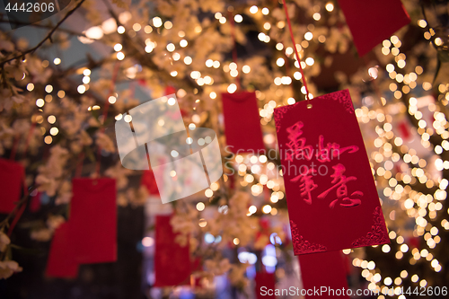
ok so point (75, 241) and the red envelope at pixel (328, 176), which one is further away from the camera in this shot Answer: point (75, 241)
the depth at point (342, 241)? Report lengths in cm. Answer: 30.5 cm
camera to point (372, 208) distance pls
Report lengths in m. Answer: 0.307 m
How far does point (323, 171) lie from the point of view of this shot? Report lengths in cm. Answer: 32.8 cm
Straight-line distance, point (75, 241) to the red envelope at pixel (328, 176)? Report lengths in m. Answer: 0.357 m
